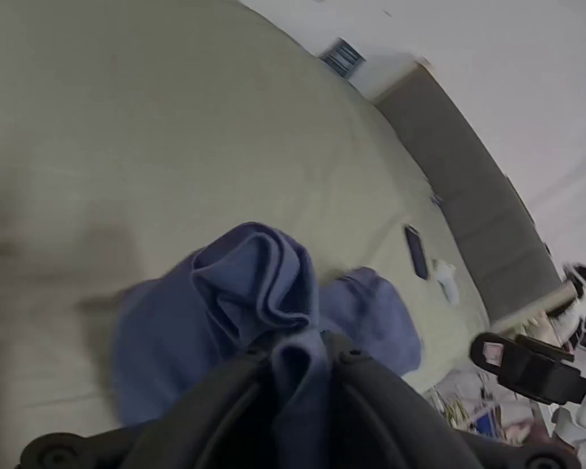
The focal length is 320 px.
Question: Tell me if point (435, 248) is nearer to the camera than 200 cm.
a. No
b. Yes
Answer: b

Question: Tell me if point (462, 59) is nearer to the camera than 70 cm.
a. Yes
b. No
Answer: b

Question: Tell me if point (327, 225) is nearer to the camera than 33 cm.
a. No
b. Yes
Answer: a

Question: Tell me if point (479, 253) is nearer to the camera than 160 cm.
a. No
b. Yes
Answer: b

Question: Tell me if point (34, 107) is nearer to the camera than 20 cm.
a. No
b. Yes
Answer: a

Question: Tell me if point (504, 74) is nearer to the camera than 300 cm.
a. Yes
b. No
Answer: a

